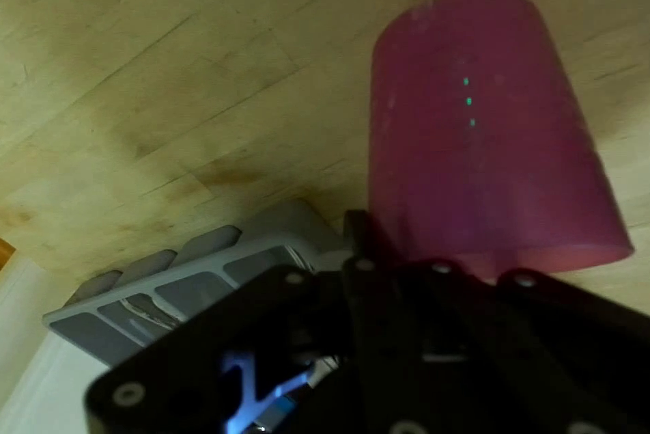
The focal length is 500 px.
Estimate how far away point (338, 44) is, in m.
0.22
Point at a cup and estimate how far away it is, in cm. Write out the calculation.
Position in the image: (489, 134)
Opposite edges: (369, 189), (580, 108)
Span in the image = sqrt((580 - 369)^2 + (189 - 108)^2) = 226 px
Actual span ≈ 6.7 cm
Depth = focal length * actual span / span in the image = 500 * 6.7 / 226 = 14.8 cm
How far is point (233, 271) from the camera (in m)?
0.29
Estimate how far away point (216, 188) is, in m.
0.30
